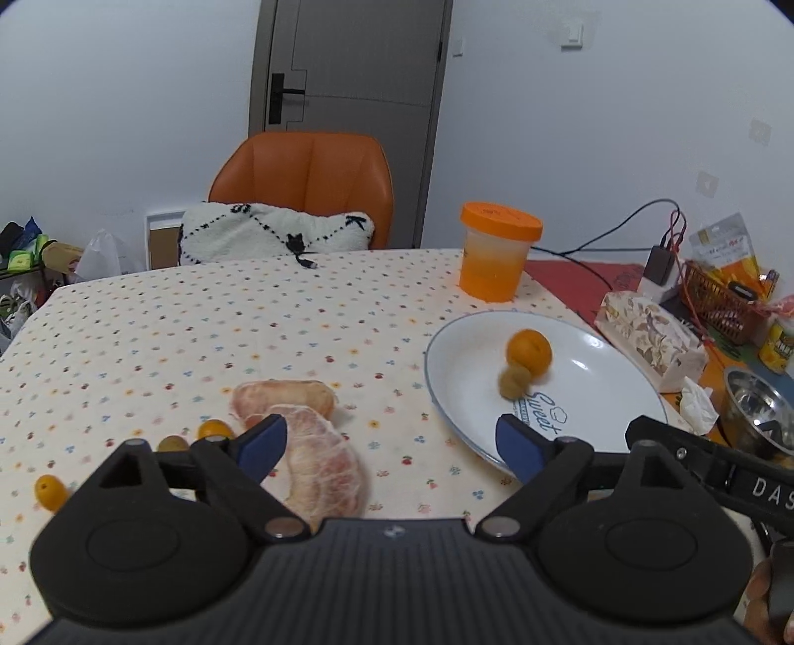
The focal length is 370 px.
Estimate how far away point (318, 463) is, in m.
0.198
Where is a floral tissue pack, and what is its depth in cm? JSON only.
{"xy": [650, 338], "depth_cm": 32.7}
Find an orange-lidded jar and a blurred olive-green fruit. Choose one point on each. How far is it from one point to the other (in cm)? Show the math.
Orange-lidded jar: at (496, 251), depth ≈ 40.9 cm
Blurred olive-green fruit: at (516, 381), depth ≈ 27.8 cm
Offset in the image plane ≈ 13.4 cm
Depth offset = 40.9 - 27.8 = 13.1 cm
Total distance = √(offset in the image plane² + depth offset²) = √(13.4² + 13.1²) = 18.7 cm
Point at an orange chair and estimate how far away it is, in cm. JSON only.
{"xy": [308, 184], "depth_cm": 87.5}
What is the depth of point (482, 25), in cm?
111.0
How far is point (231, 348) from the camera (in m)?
0.310
